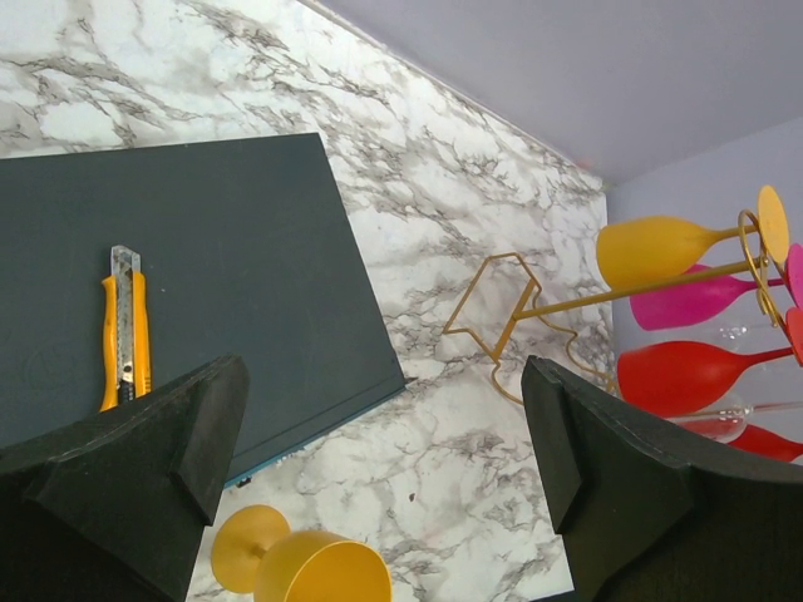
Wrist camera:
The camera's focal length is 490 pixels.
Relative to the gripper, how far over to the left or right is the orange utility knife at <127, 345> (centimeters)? 20.0 left
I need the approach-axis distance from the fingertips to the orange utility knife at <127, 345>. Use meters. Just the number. 0.130
